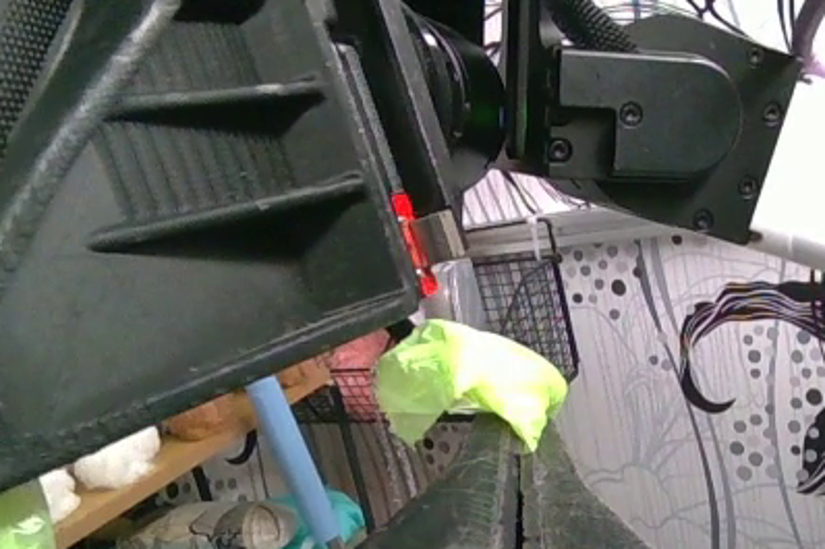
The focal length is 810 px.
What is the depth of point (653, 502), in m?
0.864
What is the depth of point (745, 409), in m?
0.784
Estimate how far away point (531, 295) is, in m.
0.809
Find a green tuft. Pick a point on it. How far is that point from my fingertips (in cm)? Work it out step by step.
Where the fingertips would meet: pixel (517, 425), depth: about 15.0 cm
Green tuft: pixel (469, 378), depth: about 13.1 cm
Forward = object depth - fingertip depth = 13.1 - 15.0 = -1.9 cm
Right of the fingertips: about -0.7 cm
Down from the fingertips: about -0.9 cm
Straight-line distance = sqrt(forward^2 + right^2 + down^2) = sqrt((-1.9)^2 + (-0.7)^2 + (-0.9)^2) = 2.2 cm
